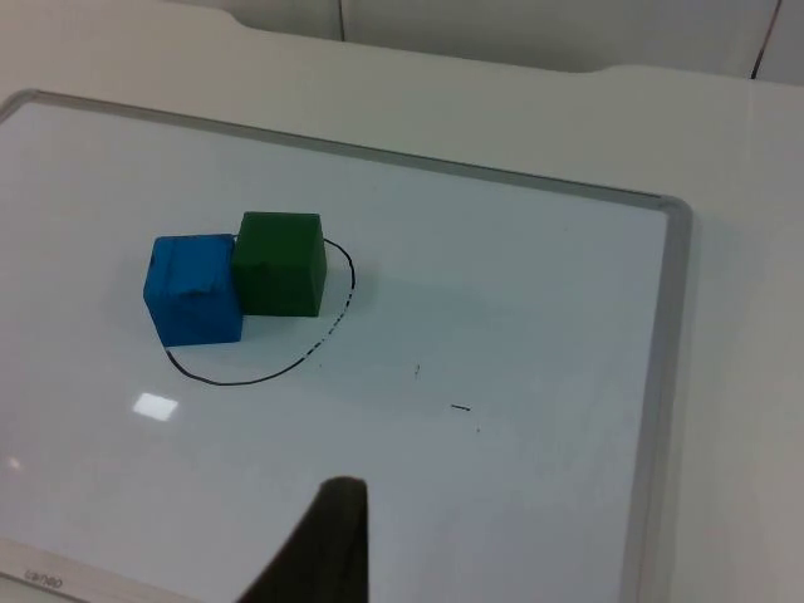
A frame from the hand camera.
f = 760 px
Let's figure out how wide the blue cube at [191, 298] is. Give it in inches. Digits only.
=> 2.0
Can you tell how far the blue cube at [191, 298] is from the camera? Give it in inches. Digits only.
=> 17.9
Camera distance of the green cube at [278, 256]? Give it in inches. Digits only.
=> 18.4
